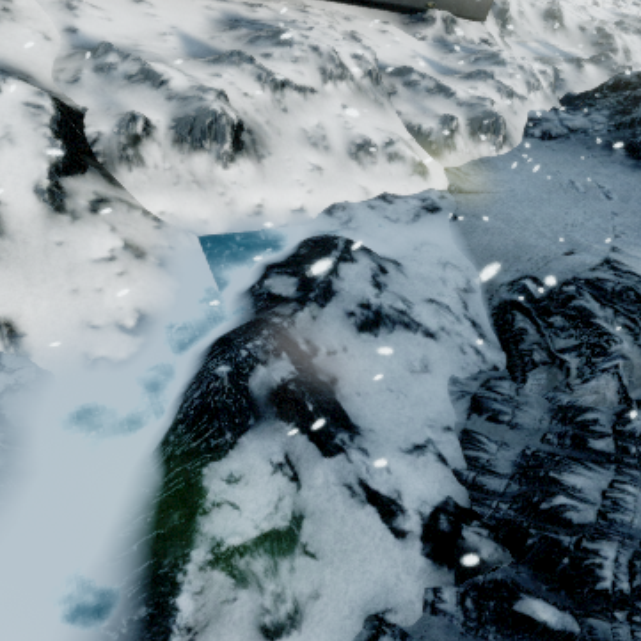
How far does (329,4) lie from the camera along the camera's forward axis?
37.0ft

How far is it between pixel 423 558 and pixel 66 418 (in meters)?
2.78

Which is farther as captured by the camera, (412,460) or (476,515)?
(412,460)

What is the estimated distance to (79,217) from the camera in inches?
217

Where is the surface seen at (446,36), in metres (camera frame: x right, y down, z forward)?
(2.82, -6.38, 11.82)

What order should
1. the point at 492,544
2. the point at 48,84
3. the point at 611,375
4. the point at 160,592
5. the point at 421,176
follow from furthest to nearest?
the point at 421,176, the point at 48,84, the point at 611,375, the point at 492,544, the point at 160,592

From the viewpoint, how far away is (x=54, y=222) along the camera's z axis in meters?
5.35

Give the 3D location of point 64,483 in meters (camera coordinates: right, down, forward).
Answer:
(-1.70, 1.07, 4.30)

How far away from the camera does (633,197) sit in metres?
7.95

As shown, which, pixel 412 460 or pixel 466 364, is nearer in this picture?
pixel 412 460

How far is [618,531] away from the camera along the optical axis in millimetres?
3543

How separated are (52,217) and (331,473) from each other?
339cm

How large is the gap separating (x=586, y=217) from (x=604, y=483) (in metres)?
4.84

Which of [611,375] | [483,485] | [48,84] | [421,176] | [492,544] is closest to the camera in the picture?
[492,544]

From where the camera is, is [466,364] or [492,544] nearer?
[492,544]

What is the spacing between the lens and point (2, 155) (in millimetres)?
5358

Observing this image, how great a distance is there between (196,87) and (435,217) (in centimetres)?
345

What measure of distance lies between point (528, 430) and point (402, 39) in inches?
369

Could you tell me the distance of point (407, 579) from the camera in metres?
3.82

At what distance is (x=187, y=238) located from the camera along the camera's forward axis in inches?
244

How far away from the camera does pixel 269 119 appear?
23.9 ft

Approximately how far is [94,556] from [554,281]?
4986mm

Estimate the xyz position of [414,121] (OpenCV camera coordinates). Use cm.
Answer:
(153, -323, 877)
